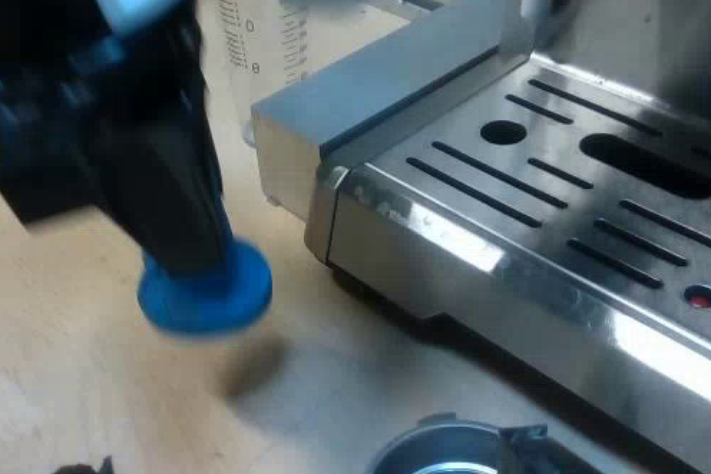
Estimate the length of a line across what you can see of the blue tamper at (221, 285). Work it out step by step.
Physical size ~ 4.8 cm
Endpoints: (141, 308), (270, 272)
Size in the image = sqrt((270 - 141)**2 + (308 - 272)**2) = 134 px
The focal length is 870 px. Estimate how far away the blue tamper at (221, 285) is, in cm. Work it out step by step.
Depth = focal length * physical size / size in the image = 870 * 4.8 / 134 = 31.2 cm
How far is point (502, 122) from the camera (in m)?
0.377
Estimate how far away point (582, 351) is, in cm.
29.8
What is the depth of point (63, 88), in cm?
21.2
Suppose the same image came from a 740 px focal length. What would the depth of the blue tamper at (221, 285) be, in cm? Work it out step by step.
Depth = focal length * physical size / size in the image = 740 * 4.8 / 134 = 26.5 cm
